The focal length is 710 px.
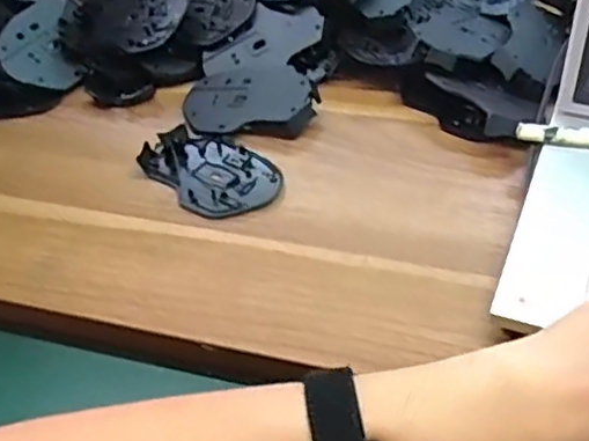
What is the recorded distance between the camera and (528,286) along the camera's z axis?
1.352ft

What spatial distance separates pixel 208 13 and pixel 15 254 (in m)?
0.283

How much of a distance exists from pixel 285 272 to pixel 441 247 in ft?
0.355

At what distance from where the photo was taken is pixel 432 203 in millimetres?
513

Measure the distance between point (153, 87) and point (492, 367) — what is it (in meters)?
0.439

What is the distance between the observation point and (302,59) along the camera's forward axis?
625mm

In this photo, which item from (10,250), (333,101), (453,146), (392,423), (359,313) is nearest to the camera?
(392,423)

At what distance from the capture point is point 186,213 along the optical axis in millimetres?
523

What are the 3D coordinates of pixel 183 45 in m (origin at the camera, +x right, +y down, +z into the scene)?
(-0.100, -0.157, 0.644)

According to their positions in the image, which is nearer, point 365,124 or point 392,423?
point 392,423

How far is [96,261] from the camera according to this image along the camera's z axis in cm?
49.1

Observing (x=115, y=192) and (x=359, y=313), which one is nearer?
(x=359, y=313)

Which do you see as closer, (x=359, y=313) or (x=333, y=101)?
(x=359, y=313)

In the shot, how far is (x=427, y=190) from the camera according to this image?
0.525 m

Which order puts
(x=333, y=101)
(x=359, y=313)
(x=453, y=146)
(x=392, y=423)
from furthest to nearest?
(x=333, y=101), (x=453, y=146), (x=359, y=313), (x=392, y=423)

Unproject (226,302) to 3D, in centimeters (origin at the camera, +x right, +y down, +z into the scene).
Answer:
(-4.3, 5.2, 45.2)

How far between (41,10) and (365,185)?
1.144ft

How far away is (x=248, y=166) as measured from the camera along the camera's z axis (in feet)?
1.817

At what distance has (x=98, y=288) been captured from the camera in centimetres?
47.1

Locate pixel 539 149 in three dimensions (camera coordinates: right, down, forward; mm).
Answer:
(176, -51, 504)

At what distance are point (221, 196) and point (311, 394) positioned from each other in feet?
0.855

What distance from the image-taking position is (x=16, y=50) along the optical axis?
0.634 metres

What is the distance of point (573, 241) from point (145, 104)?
0.381 meters
